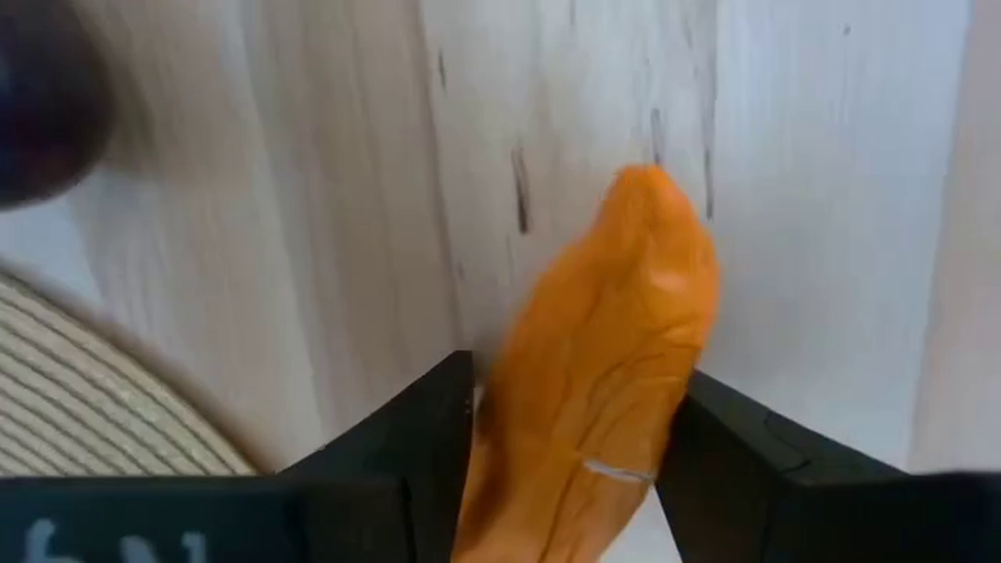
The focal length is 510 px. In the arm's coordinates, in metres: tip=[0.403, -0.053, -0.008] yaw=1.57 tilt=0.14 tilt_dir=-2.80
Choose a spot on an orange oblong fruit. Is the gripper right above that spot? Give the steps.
Orange oblong fruit: pixel (610, 333)
Going straight down, the gripper lands at: (556, 368)
Offset right in the image ≈ 0.008 m
Offset up in the image ≈ 0.017 m
Image right, in the arm's axes = (cos(yaw), sin(yaw)) = (cos(1.57), sin(1.57)) = (0.001, 1.000)
Image up, in the arm's axes = (-sin(yaw), cos(yaw)) = (-1.000, 0.001)
Move = offset right · image right + offset up · image up = 0.008 · (0.001, 1.000) + 0.017 · (-1.000, 0.001) = (-0.017, 0.008) m
Target = tip + move = (0.403, -0.053) + (-0.017, 0.008) = (0.386, -0.045) m
Length of the move = √((-0.017)² + 0.008²) = 0.019 m
Lined up (within 0.02 m)? 0.019 < 0.02, so yes
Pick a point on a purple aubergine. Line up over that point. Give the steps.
Purple aubergine: pixel (53, 71)
Going straight down, the gripper lands at: (556, 368)
Offset right in the image ≈ -0.080 m
Offset up in the image ≈ 0.058 m
Image right, in the arm's axes = (cos(yaw), sin(yaw)) = (cos(1.57), sin(1.57)) = (0.001, 1.000)
Image up, in the arm's axes = (-sin(yaw), cos(yaw)) = (-1.000, 0.001)
Move = offset right · image right + offset up · image up = -0.080 · (0.001, 1.000) + 0.058 · (-1.000, 0.001) = (-0.058, -0.080) m
Target = tip + move = (0.403, -0.053) + (-0.058, -0.080) = (0.345, -0.133) m
Length of the move = √((-0.058)² + (-0.080)²) = 0.099 m
Lined up already (within 0.02 m)? 0.099 ≥ 0.02, so no
